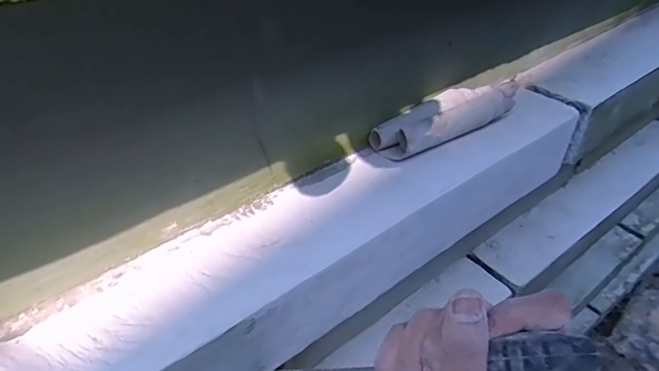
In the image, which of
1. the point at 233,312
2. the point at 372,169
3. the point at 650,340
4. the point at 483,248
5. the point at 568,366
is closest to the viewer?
the point at 568,366

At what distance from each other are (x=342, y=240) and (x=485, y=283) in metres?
0.412

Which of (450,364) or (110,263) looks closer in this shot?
(450,364)

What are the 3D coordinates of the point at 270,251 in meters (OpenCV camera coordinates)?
(-0.041, 0.046, 0.344)

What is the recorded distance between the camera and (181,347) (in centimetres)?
28.5

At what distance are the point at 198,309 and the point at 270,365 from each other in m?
0.076

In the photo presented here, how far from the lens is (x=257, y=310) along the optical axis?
0.306 meters

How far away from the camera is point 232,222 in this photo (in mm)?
366

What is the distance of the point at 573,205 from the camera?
81.3 centimetres

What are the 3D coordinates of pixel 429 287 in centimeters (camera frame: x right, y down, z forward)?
(13.6, 13.9, 67.6)

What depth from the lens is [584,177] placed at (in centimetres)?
84.8

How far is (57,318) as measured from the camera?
30.0cm

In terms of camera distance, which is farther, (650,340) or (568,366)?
(650,340)

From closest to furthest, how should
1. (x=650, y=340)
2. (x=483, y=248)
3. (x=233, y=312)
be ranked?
1. (x=233, y=312)
2. (x=483, y=248)
3. (x=650, y=340)

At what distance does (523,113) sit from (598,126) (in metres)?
0.119

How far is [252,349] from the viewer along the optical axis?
12.72 inches

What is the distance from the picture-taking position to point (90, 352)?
0.282m

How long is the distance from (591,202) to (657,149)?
190 millimetres

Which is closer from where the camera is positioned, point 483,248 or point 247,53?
point 247,53

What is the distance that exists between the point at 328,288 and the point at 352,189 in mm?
84

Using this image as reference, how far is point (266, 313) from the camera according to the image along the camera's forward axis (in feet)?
1.024

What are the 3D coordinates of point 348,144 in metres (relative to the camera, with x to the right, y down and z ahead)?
(0.016, -0.035, 0.421)

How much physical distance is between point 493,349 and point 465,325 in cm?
2.0
